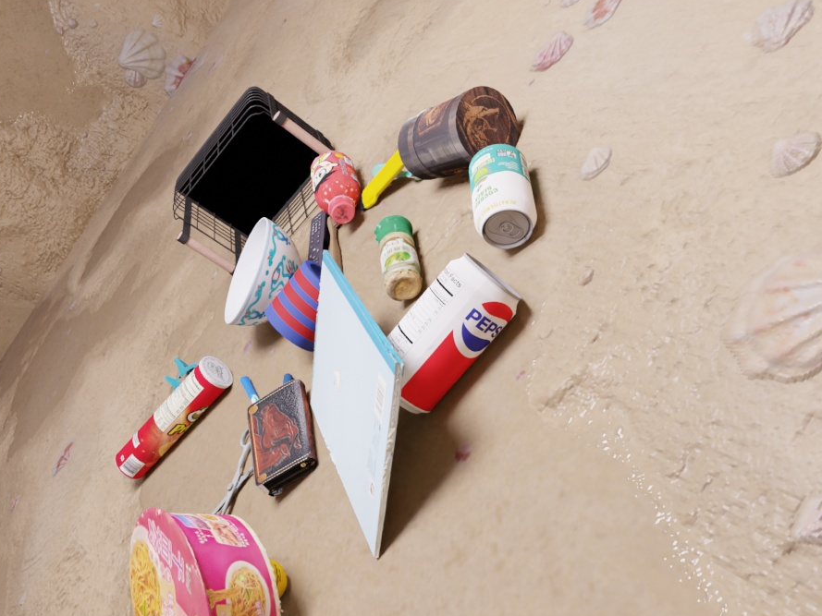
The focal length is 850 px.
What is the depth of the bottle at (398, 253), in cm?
89.9
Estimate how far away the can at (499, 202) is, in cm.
78.4
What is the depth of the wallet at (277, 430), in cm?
90.2
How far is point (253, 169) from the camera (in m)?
1.180
